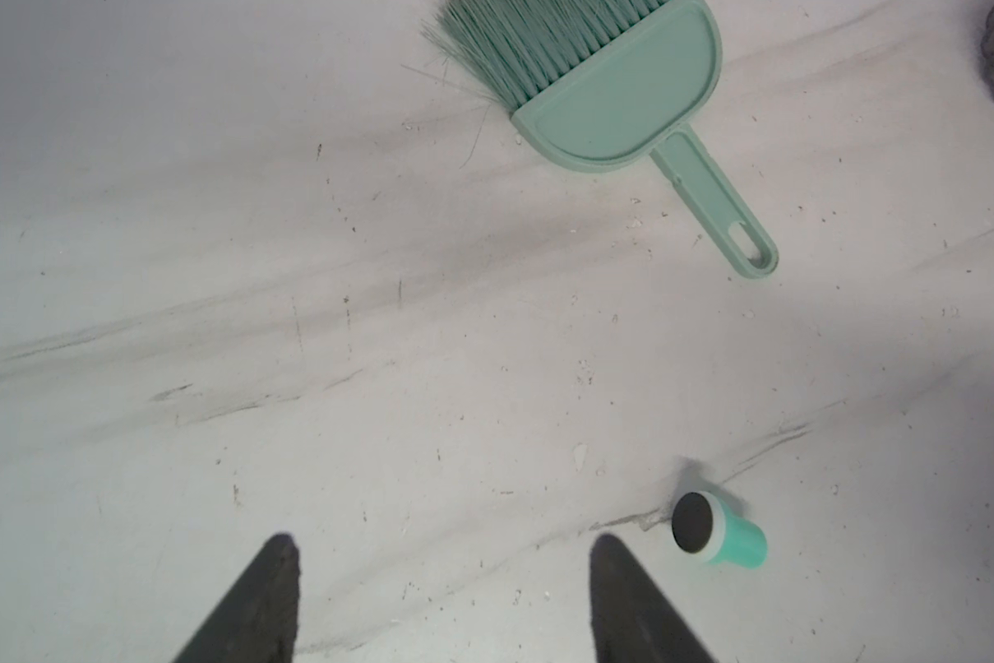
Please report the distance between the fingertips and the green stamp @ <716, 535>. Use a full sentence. The separation between the fingertips and the green stamp @ <716, 535> measures 18.0 centimetres.
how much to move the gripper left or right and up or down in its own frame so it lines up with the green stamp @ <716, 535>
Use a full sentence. In the gripper frame, pointing the fingers straight at the green stamp @ <716, 535> calls for a shift of 10.8 centimetres right and 11.1 centimetres down.
